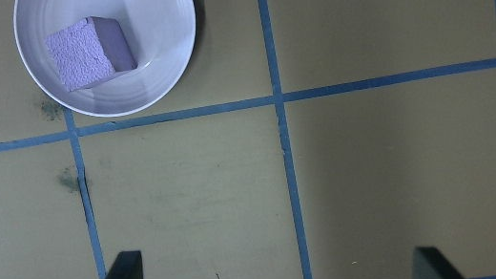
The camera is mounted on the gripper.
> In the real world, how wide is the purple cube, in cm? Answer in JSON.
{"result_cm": 8}
